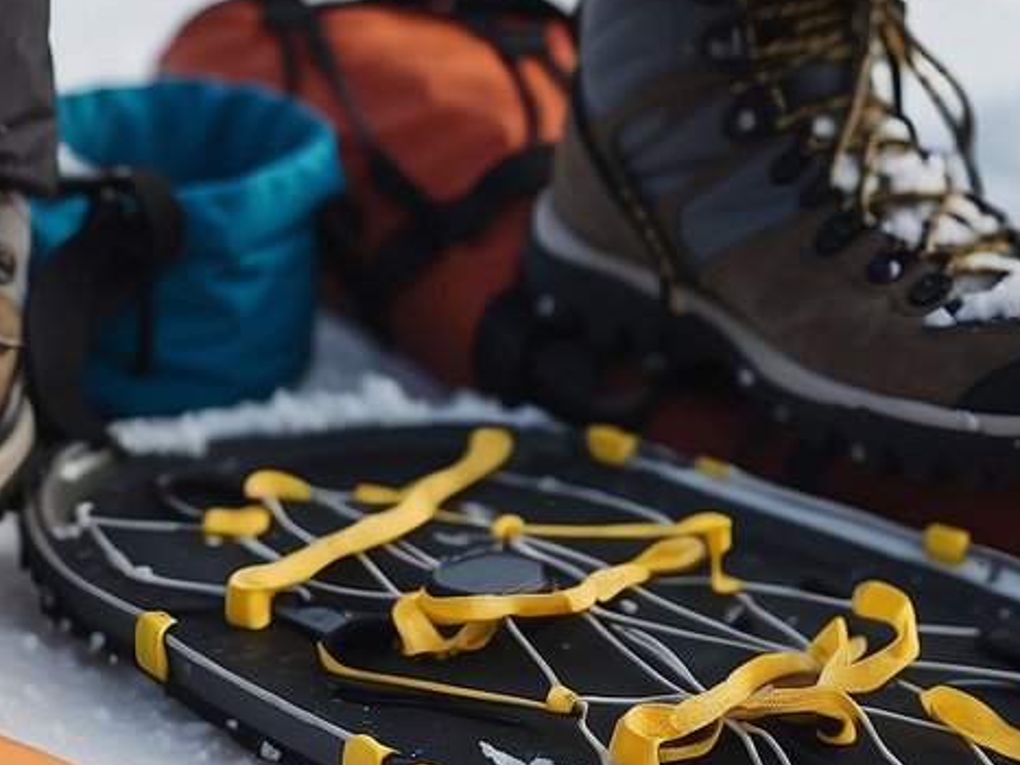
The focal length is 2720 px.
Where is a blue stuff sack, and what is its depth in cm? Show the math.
Location: (221, 239)
Endpoints: (204, 407), (206, 81)
Apparent size = sqrt((206 - 204)**2 + (407 - 81)**2) = 326 px
Actual size ~ 14.7 cm
Distance from the camera = focal length * actual size / apparent size = 2720 * 14.7 / 326 = 122.7 cm
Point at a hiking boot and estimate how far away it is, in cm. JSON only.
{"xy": [837, 237], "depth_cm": 109.3}
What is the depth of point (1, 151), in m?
1.020
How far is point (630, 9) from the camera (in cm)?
115.2
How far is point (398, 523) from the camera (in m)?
1.037
